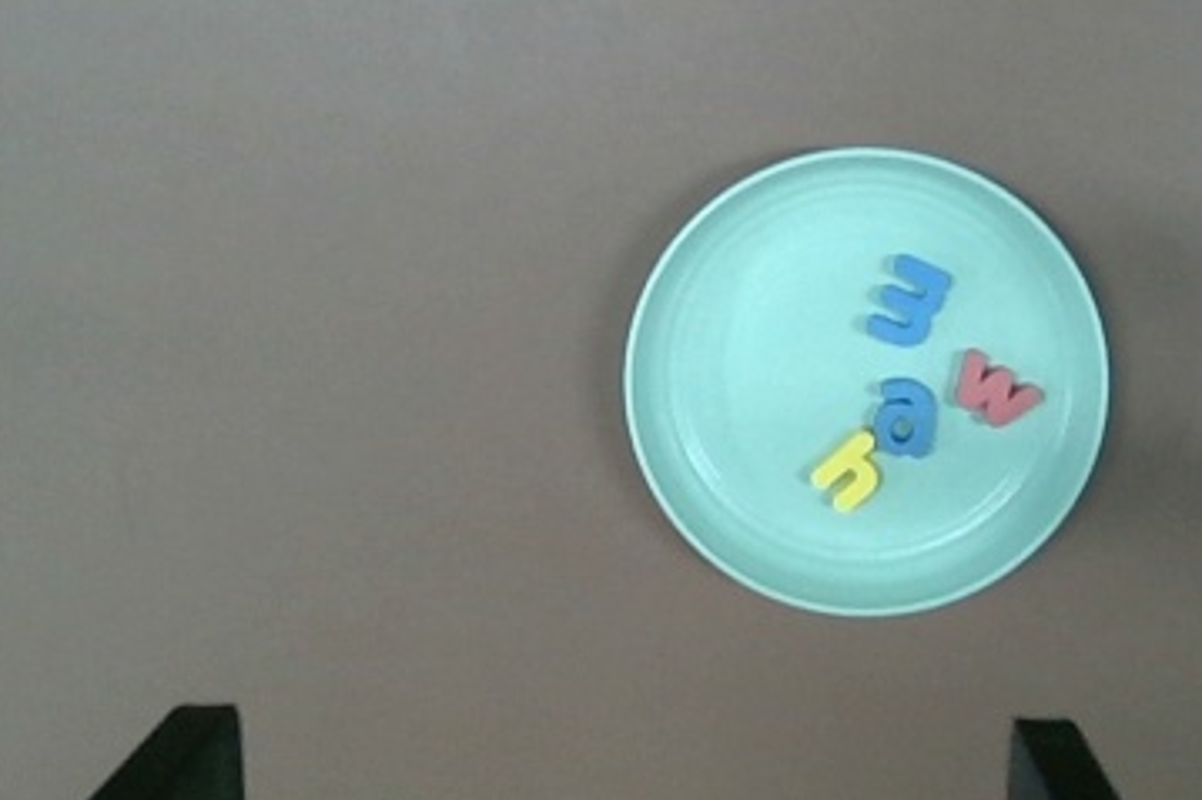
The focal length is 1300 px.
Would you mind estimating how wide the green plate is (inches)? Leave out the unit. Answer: 8
